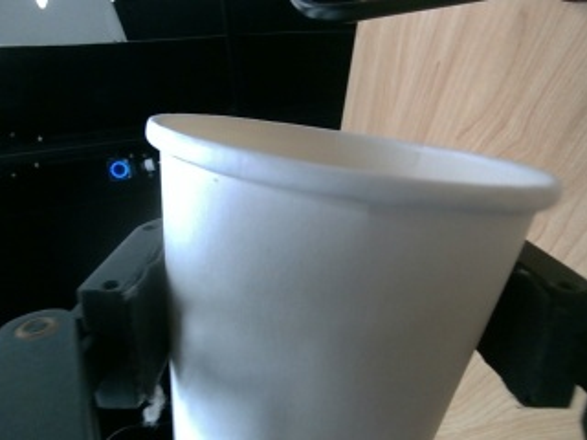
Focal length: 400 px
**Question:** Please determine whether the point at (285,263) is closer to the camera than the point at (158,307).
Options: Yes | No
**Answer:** Yes

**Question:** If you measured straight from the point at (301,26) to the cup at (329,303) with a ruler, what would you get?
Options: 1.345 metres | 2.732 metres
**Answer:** 1.345 metres

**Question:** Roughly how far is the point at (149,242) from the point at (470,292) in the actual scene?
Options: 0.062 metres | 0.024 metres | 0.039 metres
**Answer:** 0.062 metres

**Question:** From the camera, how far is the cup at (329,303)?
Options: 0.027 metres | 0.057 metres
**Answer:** 0.057 metres

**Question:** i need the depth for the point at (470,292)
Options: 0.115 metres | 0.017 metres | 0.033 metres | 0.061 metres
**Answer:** 0.061 metres

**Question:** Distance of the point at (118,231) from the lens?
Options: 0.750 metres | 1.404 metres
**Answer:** 1.404 metres

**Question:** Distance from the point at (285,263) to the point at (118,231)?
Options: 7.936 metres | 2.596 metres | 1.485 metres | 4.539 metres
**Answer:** 1.485 metres

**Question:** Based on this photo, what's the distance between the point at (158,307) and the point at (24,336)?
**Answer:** 0.023 metres.

